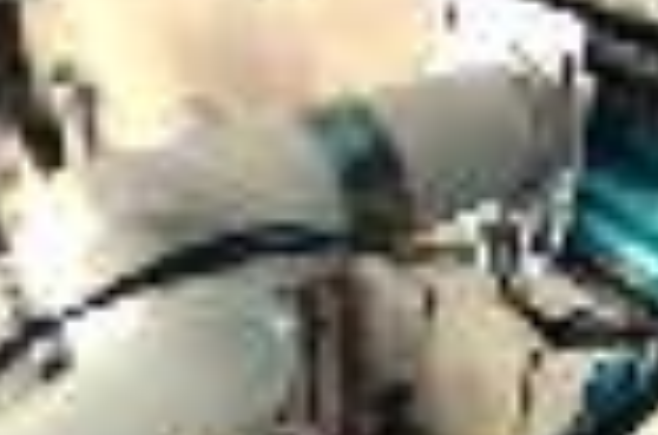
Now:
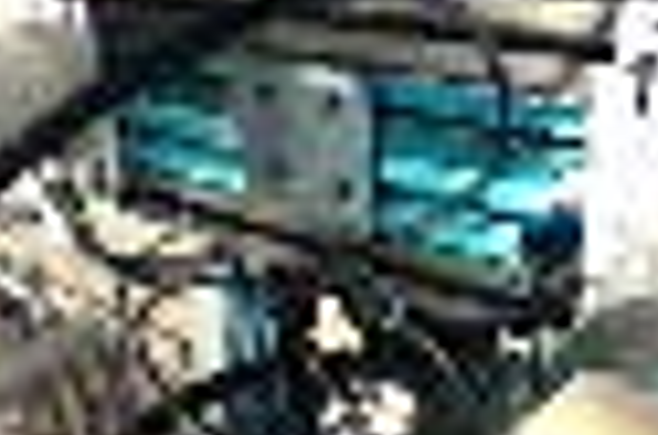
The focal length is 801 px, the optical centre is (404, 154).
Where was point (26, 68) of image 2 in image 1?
[506, 121]
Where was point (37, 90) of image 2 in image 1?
[515, 147]
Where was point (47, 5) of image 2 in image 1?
[542, 62]
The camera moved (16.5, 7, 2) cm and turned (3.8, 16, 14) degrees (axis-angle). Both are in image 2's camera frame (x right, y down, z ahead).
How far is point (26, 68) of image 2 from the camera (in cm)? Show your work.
Match in image 1: (506, 121)
Lens distortion: too large to triangulate
Estimated depth ≈ 47.4 cm
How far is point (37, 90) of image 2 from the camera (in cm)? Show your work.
Match in image 1: (515, 147)
Lens distortion: too large to triangulate
Estimated depth ≈ 47.6 cm
